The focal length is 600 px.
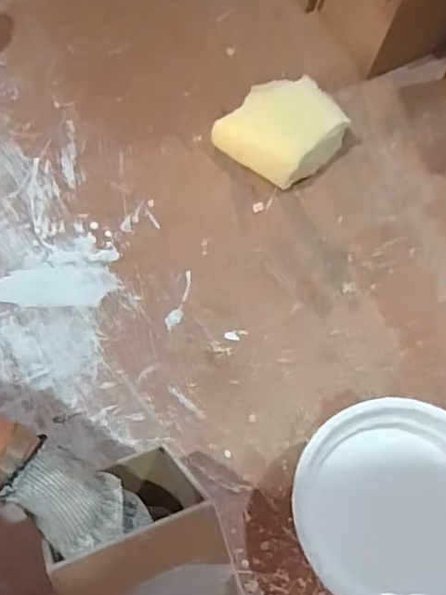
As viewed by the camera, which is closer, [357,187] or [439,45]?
[357,187]

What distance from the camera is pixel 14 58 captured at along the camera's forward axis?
679 millimetres

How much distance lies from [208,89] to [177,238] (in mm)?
185

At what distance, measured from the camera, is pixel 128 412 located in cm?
52.4

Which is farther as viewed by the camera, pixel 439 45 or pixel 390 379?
pixel 439 45

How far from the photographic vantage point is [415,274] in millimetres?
624

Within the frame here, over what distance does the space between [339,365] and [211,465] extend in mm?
153

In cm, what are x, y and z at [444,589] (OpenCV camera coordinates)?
(16.5, 22.3, 44.9)

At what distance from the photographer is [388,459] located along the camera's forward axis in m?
0.488

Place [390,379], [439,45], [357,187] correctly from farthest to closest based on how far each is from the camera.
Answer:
[439,45] → [357,187] → [390,379]

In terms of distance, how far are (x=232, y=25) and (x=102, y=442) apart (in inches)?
19.49

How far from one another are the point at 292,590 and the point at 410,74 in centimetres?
56.9

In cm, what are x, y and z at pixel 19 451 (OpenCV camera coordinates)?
(-13.1, 9.9, 35.7)

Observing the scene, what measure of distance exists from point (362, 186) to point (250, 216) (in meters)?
0.121

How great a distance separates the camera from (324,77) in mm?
710

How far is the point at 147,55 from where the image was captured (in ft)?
2.311

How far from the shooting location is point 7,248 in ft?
1.901

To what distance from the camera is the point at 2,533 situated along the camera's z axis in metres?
0.460

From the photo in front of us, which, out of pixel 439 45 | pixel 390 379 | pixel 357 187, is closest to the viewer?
pixel 390 379

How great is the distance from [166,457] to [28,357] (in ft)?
0.576

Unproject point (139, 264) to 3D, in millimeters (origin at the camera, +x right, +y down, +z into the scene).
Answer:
(-85, -29, 592)

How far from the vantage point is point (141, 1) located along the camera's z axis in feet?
2.406
